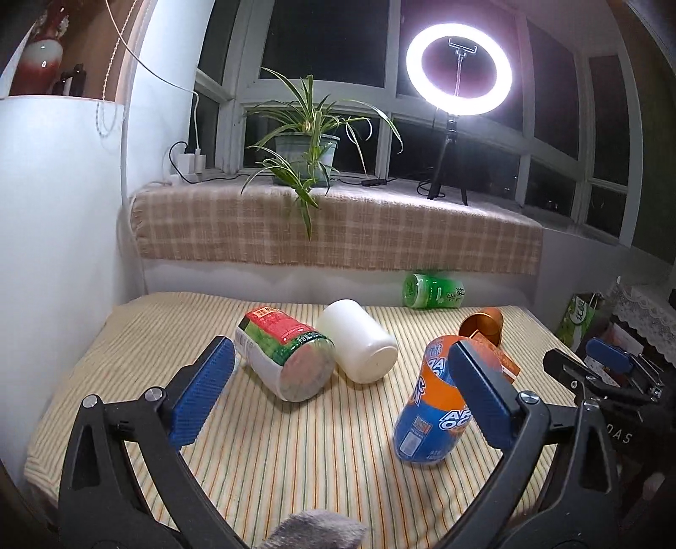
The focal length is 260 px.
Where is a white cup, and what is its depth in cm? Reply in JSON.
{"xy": [357, 340], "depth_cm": 27.9}
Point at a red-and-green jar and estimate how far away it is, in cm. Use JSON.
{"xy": [285, 359], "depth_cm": 22.3}
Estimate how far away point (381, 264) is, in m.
0.479
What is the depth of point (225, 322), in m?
0.377
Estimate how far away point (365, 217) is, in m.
0.441
